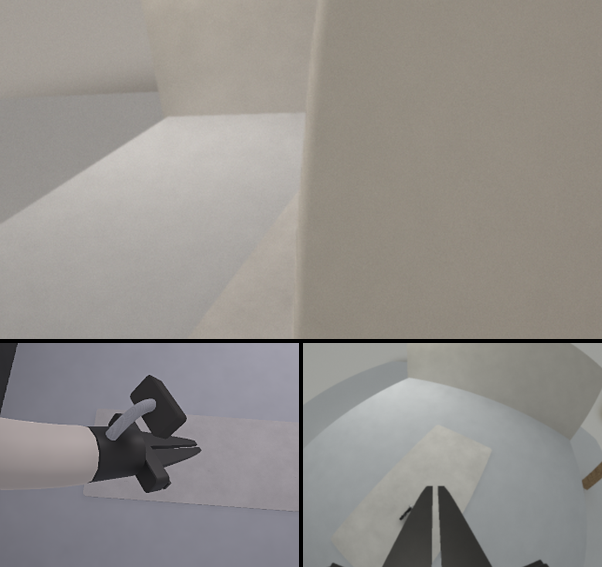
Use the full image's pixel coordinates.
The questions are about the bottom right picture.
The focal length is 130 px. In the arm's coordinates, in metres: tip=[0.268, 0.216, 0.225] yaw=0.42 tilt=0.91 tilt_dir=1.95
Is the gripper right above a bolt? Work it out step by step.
Bolt: at (406, 511)
Going straight down, the gripper lands at: (431, 515)
Gap right in the image ≈ -0.055 m
Gap up in the image ≈ 0.005 m
Image right, in the arm's axes = (cos(yaw), sin(yaw)) = (cos(0.42), sin(0.42)) = (0.913, 0.408)
Image up, in the arm's axes = (-sin(yaw), cos(yaw)) = (-0.408, 0.913)
Move = gap right * image right + gap up * image up = -0.055 * (0.913, 0.408) + 0.005 * (-0.408, 0.913) = (-0.052, -0.018) m
Goal = tip + move = (0.268, 0.216) + (-0.052, -0.018) = (0.216, 0.198) m
Distance to move = sqrt((-0.052)^2 + (-0.018)^2) = 0.055 m
Lined up (within 0.02 m)? 0.055 >= 0.02, so no
